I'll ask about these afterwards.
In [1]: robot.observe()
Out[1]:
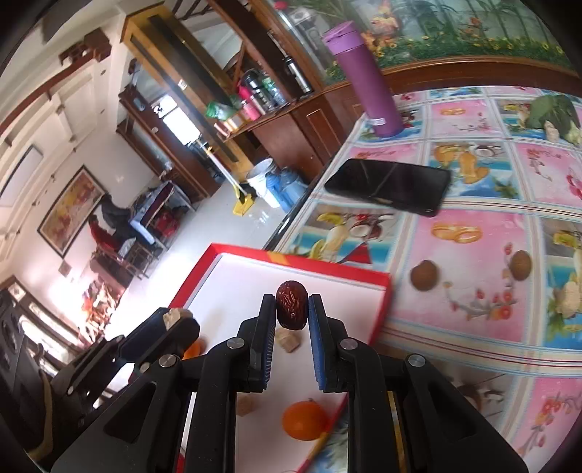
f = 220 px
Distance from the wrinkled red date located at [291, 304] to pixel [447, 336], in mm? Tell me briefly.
I'd say 123 millimeters.

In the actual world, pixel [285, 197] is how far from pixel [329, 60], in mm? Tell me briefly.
About 1042 millimeters apart.

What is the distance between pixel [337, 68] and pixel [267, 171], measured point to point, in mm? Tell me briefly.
Around 1000 millimeters.

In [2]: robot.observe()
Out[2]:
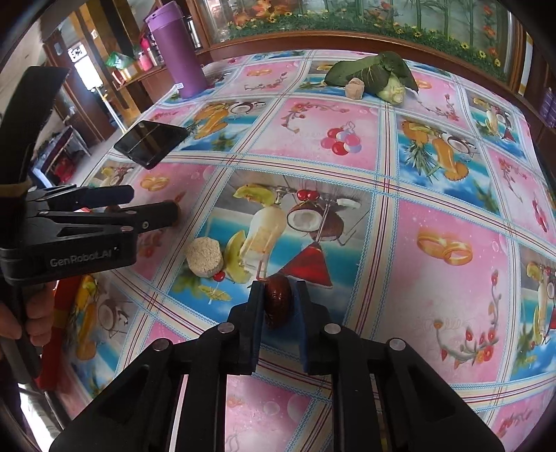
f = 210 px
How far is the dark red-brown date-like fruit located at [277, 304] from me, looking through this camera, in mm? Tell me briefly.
The camera is 116 millimeters from the dark red-brown date-like fruit located at [277, 304].

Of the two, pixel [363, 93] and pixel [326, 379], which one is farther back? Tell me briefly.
Pixel [363, 93] lies farther out.

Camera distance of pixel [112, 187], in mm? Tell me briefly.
It's roughly 153 millimeters from the lens.

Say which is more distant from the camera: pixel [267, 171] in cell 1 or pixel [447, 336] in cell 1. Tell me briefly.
My answer is pixel [267, 171] in cell 1.

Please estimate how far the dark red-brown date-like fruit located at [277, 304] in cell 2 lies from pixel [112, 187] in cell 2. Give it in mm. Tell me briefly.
It comes to 179 millimeters.

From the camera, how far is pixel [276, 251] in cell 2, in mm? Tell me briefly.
Depth: 146 millimeters.

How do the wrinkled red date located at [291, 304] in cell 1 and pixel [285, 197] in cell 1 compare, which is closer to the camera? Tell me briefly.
The wrinkled red date located at [291, 304] in cell 1 is nearer.

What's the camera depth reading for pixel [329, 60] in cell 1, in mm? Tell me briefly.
About 995 millimeters from the camera.

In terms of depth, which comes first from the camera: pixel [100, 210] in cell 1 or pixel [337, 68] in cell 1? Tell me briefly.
Pixel [337, 68] in cell 1, it seems.

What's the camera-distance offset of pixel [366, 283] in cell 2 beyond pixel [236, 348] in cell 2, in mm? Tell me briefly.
52 millimeters more distance.

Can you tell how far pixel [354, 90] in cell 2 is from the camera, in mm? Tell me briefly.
Roughly 223 millimeters.

